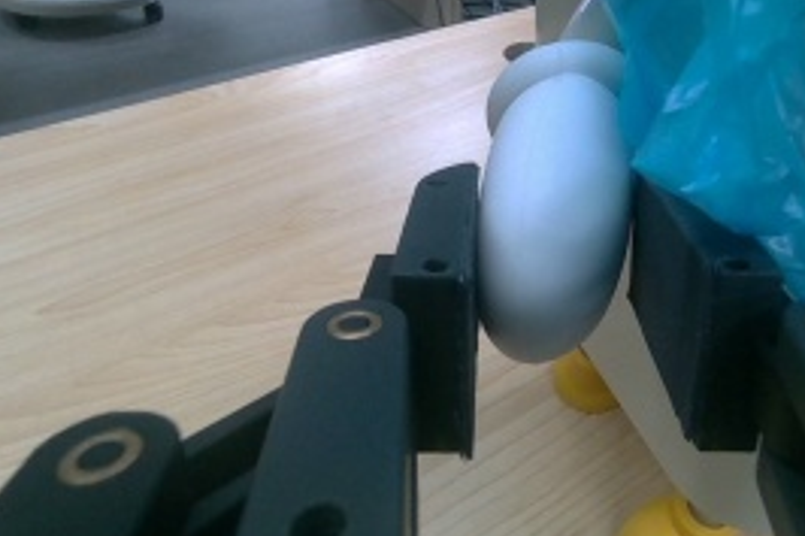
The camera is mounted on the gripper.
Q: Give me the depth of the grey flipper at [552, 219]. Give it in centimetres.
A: 8.7 cm.
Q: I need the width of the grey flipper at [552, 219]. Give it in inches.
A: 0.9 in.
